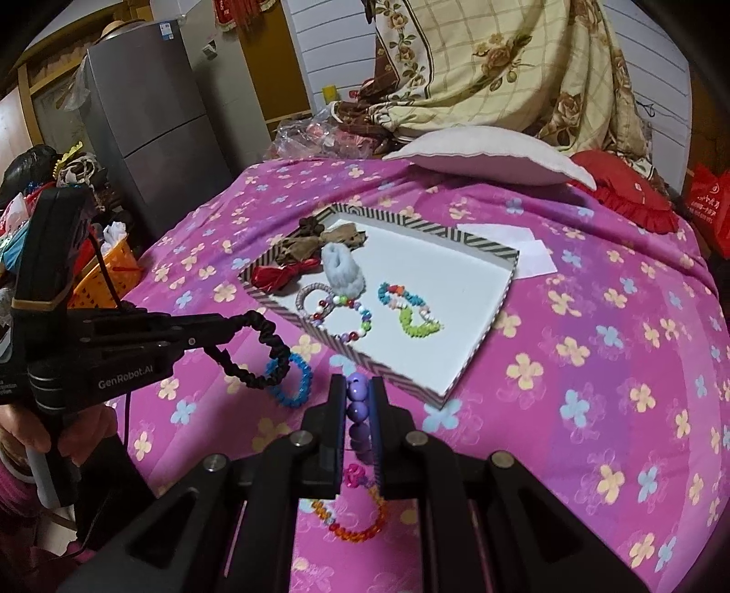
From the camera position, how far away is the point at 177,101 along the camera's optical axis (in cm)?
90.5

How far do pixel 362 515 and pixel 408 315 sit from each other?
217mm

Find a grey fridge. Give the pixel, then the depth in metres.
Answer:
[151,136], 0.875 metres

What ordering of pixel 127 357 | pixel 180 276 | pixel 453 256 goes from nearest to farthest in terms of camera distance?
pixel 127 357, pixel 453 256, pixel 180 276

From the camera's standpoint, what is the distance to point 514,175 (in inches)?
17.12

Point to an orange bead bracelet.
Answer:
[351,524]

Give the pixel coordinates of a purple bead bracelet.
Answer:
(357, 402)

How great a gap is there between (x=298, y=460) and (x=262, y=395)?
23.9 cm

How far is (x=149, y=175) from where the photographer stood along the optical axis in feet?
3.147

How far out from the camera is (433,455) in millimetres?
70

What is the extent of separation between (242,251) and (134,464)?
16.57 inches

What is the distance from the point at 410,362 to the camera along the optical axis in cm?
28.1

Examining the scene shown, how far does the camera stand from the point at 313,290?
0.385 m

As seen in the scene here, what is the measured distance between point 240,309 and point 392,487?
38.1 centimetres

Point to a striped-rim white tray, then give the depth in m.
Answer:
(444, 354), 0.278 m

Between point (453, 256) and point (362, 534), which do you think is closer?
point (362, 534)

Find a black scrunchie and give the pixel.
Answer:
(269, 351)

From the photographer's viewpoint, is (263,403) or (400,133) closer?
(263,403)

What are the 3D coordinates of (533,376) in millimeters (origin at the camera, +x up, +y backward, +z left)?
(-66, -237, -185)

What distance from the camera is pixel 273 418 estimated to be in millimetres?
268

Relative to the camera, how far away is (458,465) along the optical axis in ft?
0.214

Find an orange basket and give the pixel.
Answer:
[113, 271]

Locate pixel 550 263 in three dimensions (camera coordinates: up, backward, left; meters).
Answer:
(0.070, -0.322, -0.285)
